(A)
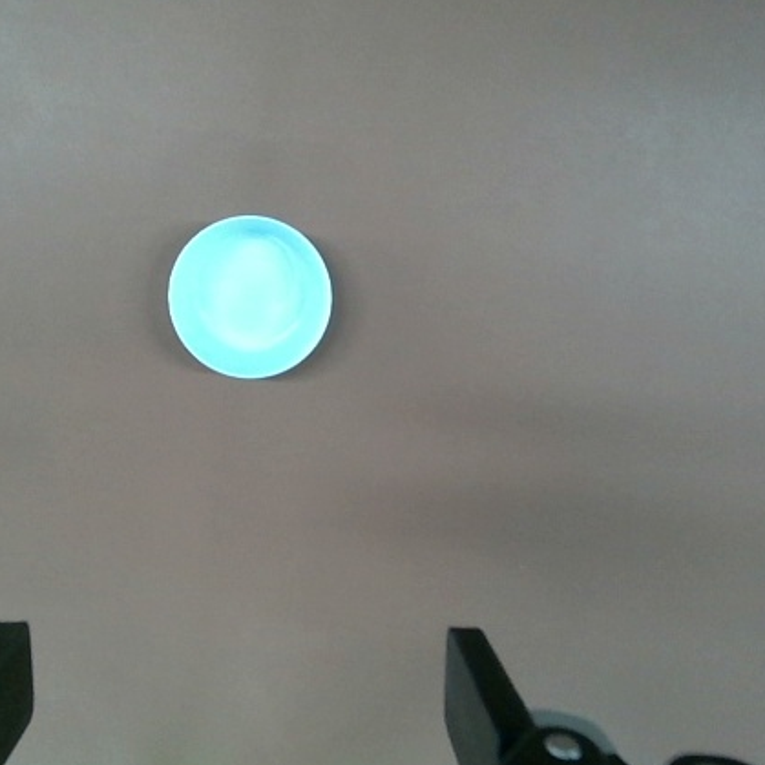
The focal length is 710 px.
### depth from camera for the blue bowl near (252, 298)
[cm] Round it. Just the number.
56

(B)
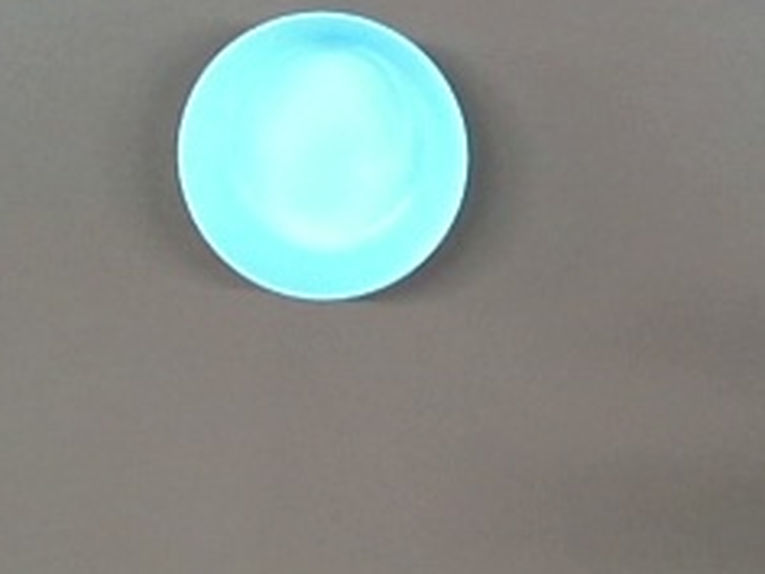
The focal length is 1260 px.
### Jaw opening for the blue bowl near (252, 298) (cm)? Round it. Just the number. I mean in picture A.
12

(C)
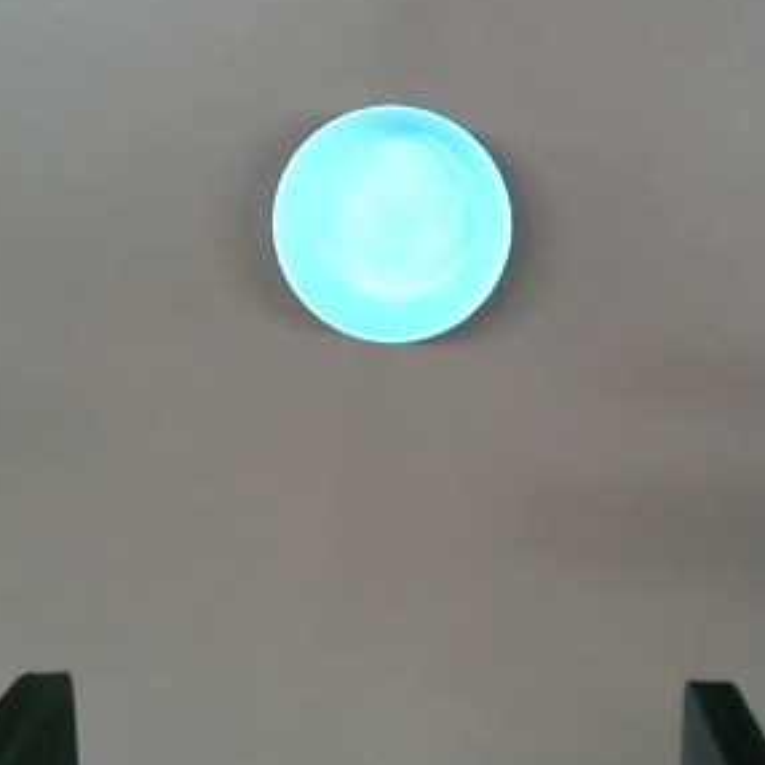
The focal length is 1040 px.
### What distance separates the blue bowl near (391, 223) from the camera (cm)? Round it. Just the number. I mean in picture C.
56

